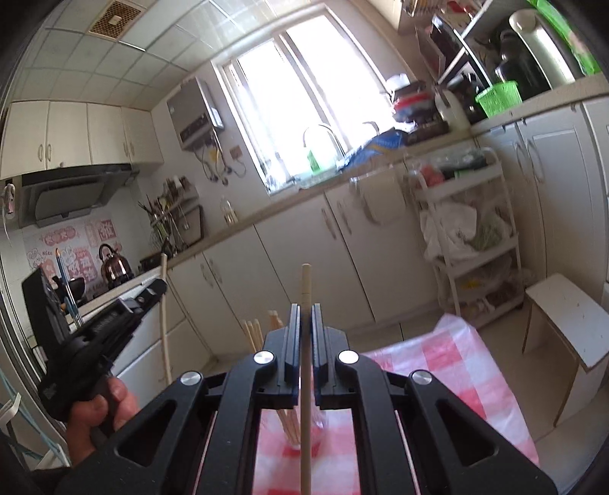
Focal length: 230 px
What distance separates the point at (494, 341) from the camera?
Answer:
About 0.636 m.
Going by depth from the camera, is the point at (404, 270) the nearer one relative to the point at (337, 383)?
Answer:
no
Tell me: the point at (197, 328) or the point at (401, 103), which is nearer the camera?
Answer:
The point at (401, 103) is in front.
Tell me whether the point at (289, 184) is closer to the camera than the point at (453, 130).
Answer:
no
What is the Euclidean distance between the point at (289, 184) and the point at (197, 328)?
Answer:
1.186 m
